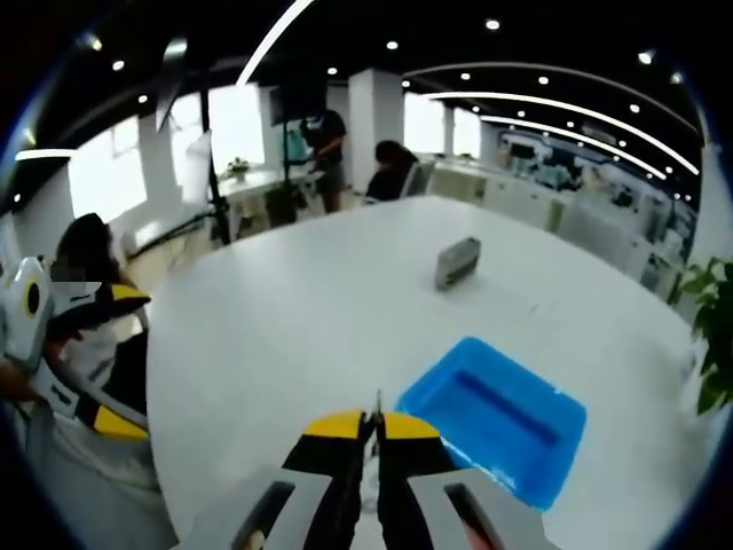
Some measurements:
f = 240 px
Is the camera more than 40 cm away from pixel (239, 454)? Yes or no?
No

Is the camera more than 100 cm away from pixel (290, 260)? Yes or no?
No

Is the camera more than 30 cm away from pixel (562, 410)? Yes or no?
No

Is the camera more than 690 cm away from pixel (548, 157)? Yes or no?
No

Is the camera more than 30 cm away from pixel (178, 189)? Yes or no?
Yes

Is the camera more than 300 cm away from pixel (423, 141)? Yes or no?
Yes

